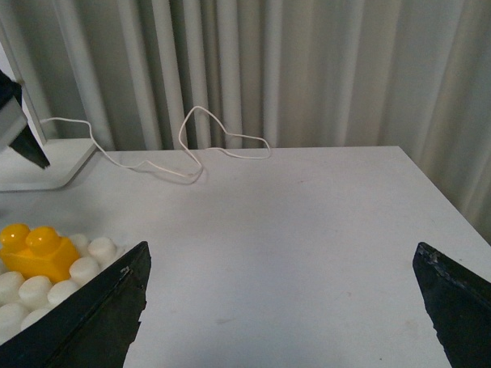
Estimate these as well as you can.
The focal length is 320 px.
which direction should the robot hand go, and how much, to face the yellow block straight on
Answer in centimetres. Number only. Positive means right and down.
-20.9, +14.2

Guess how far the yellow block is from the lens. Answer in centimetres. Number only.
30.0

